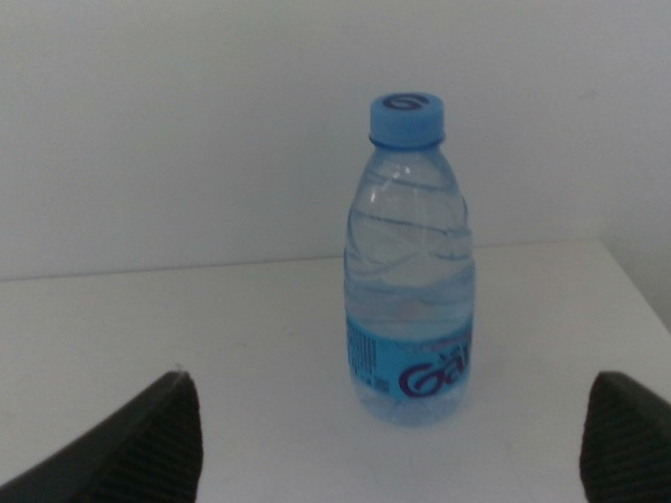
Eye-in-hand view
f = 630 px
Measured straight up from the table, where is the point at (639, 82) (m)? 0.122 m
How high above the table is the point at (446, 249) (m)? 0.100 m
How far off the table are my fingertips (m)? 0.161 m
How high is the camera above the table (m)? 0.251 m
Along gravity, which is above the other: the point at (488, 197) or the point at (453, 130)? the point at (453, 130)
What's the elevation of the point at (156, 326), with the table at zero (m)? 0.000 m
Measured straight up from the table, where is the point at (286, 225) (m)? 0.031 m
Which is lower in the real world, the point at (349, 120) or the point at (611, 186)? the point at (611, 186)
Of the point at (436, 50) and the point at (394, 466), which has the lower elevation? the point at (394, 466)
